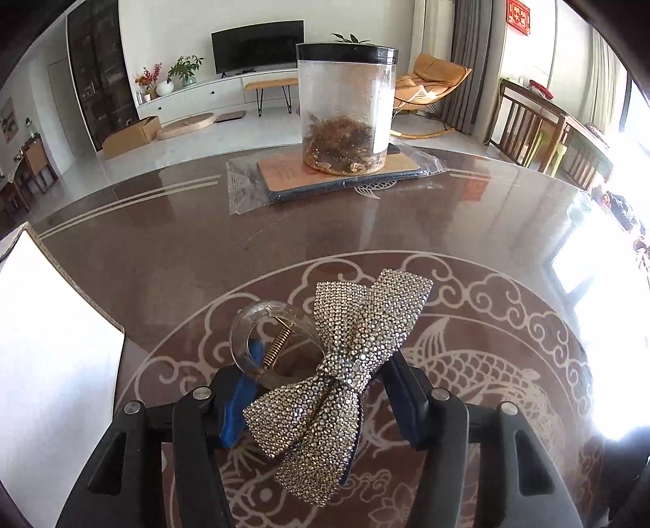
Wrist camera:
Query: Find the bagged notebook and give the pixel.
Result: (324,178)
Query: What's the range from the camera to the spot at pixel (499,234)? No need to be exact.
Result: The camera is 187 mm from the spot at pixel (499,234).
